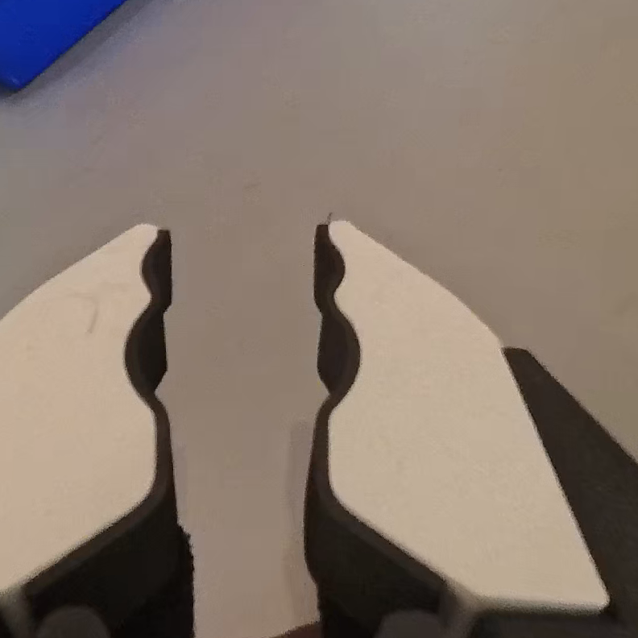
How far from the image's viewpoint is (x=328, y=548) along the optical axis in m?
0.075

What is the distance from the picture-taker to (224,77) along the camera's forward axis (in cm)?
32.6

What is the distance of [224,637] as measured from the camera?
175 mm

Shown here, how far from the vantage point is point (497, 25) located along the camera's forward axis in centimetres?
28.3

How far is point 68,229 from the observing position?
294mm

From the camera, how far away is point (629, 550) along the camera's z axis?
0.073m
